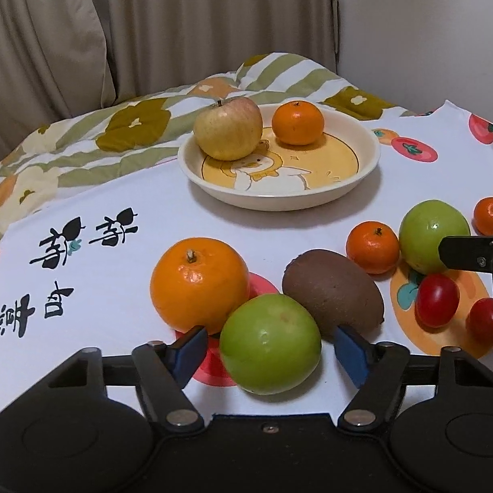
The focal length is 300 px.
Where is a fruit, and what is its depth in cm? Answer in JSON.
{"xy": [200, 278], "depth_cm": 16.0}
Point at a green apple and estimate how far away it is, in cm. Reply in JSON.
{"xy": [269, 342], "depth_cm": 12.8}
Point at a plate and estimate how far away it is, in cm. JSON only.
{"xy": [280, 176], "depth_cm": 28.4}
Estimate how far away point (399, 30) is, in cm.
79.3
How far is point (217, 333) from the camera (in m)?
0.182
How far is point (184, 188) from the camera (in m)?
0.292
